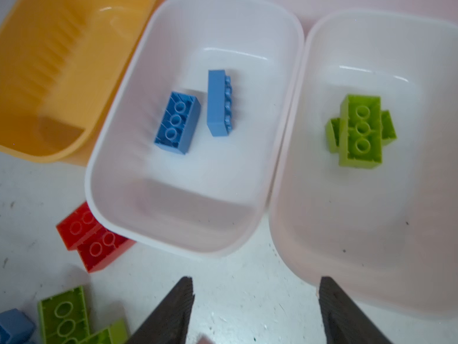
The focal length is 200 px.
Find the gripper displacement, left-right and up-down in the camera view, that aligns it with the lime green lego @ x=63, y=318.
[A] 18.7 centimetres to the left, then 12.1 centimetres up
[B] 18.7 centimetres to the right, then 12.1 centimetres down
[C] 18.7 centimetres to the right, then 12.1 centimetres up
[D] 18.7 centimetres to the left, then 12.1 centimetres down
[D] 18.7 centimetres to the left, then 12.1 centimetres down
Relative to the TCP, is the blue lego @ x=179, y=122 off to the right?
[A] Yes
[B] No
[B] No
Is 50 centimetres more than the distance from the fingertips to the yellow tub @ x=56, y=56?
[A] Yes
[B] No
[A] Yes
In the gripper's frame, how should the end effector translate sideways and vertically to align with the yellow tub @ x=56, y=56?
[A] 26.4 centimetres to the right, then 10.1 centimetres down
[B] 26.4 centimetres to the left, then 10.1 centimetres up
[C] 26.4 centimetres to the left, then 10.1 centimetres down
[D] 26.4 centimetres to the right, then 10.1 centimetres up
[B] 26.4 centimetres to the left, then 10.1 centimetres up
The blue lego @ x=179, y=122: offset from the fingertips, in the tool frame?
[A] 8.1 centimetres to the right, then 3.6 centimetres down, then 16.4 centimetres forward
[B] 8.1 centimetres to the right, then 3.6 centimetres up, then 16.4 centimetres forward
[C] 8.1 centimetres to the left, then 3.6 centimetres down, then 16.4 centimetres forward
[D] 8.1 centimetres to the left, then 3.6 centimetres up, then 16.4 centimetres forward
[D] 8.1 centimetres to the left, then 3.6 centimetres up, then 16.4 centimetres forward
